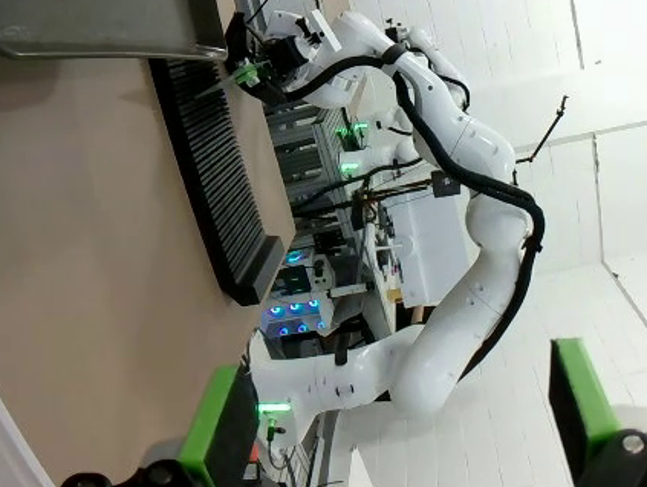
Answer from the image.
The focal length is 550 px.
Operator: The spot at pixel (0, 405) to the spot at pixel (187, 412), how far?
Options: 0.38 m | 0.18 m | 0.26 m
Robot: 0.38 m
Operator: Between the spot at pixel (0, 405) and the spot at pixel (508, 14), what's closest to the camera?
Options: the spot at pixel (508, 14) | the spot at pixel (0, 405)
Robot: the spot at pixel (0, 405)
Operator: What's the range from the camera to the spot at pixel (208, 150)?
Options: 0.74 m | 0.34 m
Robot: 0.74 m
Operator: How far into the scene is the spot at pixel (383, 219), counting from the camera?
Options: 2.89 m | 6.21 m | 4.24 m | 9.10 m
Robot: 2.89 m
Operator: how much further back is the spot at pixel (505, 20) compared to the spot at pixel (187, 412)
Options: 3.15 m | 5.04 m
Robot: 3.15 m
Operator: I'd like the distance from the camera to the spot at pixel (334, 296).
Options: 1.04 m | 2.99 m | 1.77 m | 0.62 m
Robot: 2.99 m
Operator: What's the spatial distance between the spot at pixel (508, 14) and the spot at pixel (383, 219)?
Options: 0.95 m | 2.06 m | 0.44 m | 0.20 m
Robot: 2.06 m
